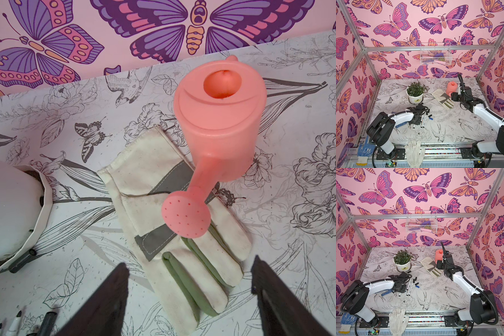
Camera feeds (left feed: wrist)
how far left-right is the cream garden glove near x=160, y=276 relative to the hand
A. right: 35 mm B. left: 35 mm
B
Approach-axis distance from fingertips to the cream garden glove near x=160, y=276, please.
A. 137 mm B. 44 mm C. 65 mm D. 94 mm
D
